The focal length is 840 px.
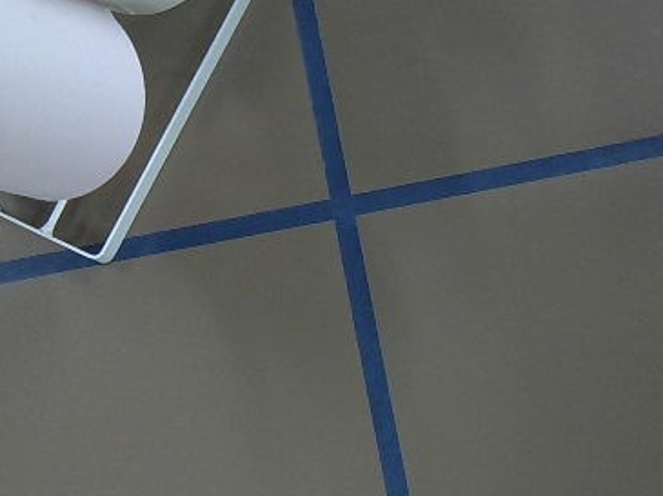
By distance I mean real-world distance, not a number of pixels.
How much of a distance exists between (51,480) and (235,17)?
0.229 meters

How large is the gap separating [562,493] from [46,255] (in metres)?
0.258

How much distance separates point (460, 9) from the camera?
1.327 ft

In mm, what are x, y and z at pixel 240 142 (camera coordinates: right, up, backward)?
(-42, 49, -400)

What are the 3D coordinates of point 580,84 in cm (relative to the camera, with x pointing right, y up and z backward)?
(11.6, 7.6, -39.6)

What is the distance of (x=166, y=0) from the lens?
32.6 cm

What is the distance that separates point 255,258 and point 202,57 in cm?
9.8

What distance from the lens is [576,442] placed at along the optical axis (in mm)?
371

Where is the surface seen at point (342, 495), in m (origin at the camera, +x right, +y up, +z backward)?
(0.005, -0.111, -0.373)

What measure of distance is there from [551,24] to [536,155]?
0.063 meters

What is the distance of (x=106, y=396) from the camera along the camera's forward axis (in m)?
0.385

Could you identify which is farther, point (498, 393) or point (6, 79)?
point (498, 393)

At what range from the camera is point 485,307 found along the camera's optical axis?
0.382 meters

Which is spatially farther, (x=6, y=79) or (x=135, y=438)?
(x=135, y=438)

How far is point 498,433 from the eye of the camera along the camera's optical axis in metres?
0.373

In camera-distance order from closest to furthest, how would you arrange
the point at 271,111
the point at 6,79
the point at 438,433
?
1. the point at 6,79
2. the point at 438,433
3. the point at 271,111

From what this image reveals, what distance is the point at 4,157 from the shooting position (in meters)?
0.267

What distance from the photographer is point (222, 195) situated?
1.302ft

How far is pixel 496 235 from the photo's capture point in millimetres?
387

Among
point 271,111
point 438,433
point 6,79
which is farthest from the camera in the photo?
point 271,111

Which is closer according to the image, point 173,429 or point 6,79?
point 6,79

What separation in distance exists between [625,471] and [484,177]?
148 mm

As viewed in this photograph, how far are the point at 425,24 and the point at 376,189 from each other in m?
0.082
